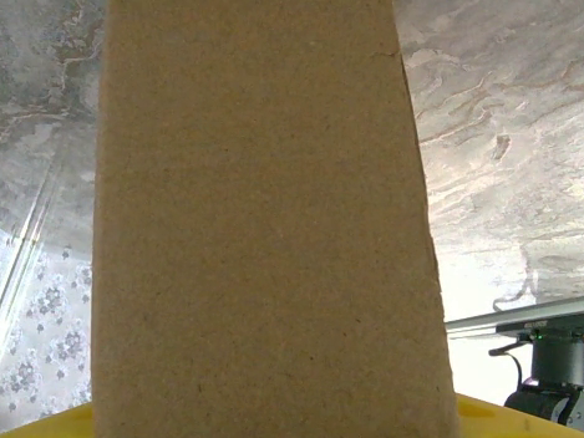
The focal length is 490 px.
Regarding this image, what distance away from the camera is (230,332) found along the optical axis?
70mm

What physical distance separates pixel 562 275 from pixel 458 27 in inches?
12.01

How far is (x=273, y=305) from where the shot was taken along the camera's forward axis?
71 millimetres

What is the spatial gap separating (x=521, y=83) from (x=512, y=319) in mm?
487

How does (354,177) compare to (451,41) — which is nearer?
(354,177)

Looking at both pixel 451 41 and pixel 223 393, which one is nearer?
pixel 223 393

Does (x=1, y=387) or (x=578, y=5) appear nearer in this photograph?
(x=578, y=5)

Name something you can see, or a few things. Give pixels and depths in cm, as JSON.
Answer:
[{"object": "cardboard", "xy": [254, 242], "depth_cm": 7.3}]

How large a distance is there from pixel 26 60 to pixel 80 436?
231 mm

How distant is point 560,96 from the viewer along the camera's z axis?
187mm

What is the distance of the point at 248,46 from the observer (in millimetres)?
81

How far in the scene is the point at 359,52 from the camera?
0.081 meters

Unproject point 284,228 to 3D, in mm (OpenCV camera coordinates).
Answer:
(-1, 1, 74)

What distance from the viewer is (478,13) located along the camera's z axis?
0.516 feet

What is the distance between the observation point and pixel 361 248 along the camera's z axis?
0.073 m

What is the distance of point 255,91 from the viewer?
79mm

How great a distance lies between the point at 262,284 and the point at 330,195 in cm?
1.7

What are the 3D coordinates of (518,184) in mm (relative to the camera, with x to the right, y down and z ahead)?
(121, -18, 263)
